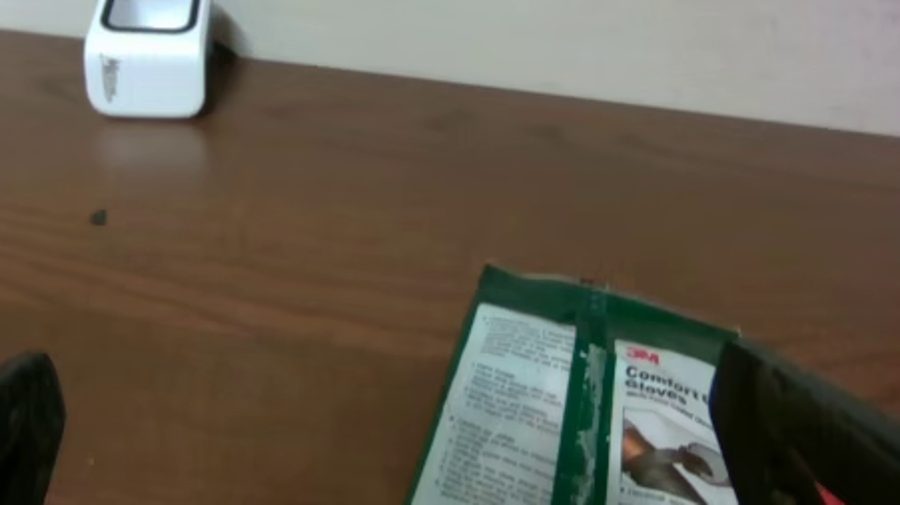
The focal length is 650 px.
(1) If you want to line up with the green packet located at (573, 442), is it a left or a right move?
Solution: right
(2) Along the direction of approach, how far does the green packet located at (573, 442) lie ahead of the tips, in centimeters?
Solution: approximately 12.4 cm
